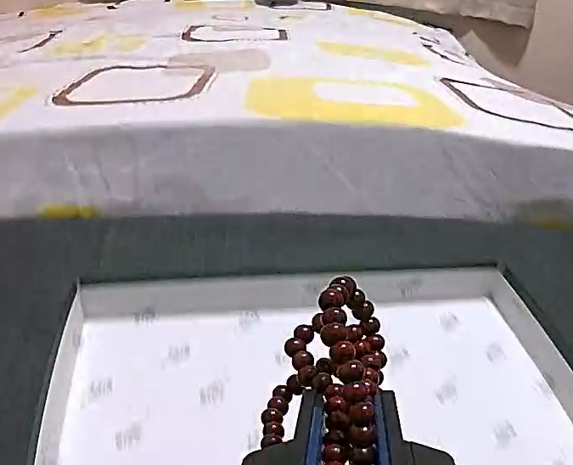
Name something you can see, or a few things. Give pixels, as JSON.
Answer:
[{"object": "bead string", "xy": [344, 410]}]

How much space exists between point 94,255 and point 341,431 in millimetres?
401

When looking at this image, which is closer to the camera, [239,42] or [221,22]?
[239,42]

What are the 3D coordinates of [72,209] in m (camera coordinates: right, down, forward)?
(-0.234, -0.029, 0.539)

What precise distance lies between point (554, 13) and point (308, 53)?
4.804 feet

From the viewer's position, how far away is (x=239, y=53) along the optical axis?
0.887 metres

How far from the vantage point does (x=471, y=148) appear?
1.789 ft

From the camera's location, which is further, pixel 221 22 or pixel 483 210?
pixel 221 22

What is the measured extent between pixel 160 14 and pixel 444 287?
127.6 cm

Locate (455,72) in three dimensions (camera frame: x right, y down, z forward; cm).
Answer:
(30.1, -29.9, 89.5)

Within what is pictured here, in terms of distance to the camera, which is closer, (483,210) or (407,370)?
(407,370)

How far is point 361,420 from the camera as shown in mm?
112

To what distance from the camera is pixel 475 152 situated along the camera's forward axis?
21.49 inches

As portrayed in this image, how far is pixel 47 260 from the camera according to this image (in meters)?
0.447

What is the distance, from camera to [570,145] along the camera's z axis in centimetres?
56.4

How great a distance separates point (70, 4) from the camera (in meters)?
1.709

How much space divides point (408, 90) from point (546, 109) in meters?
0.238

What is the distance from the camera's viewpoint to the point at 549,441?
273mm
